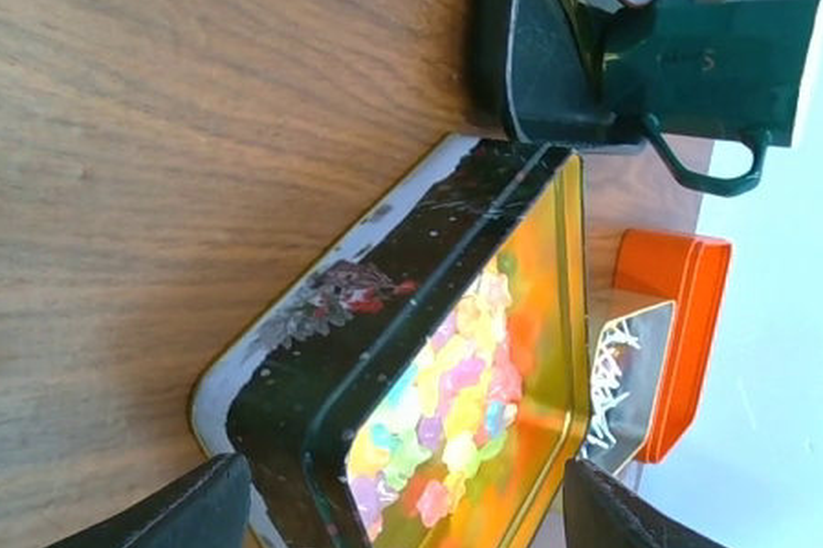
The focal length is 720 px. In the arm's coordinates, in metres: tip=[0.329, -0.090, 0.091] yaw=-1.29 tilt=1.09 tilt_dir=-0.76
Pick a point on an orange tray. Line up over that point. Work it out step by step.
Orange tray: pixel (682, 268)
Going straight down, the gripper lands at: (143, 384)
Gap right in the picture ≈ 0.429 m
Gap up in the picture ≈ -0.058 m, ignoring height (the point only appears above the landing spot because of the viewpoint)
Picture right, in the arm's axes = (cos(yaw), sin(yaw)) = (cos(-1.29), sin(-1.29)) = (0.277, -0.961)
Picture up, in the arm's axes = (-sin(yaw), cos(yaw)) = (0.961, 0.277)
Move = gap right × picture right + gap up × picture up = 0.429 × (0.277, -0.961) + (-0.058) × (0.961, 0.277) = (0.063, -0.428) m
Target = tip + move = (0.329, -0.090) + (0.063, -0.428) = (0.392, -0.518) m
Length of the move = √(0.063² + (-0.428)²) = 0.433 m
Lined up before moving (within 0.02 m)? 0.433 ≥ 0.02, so no
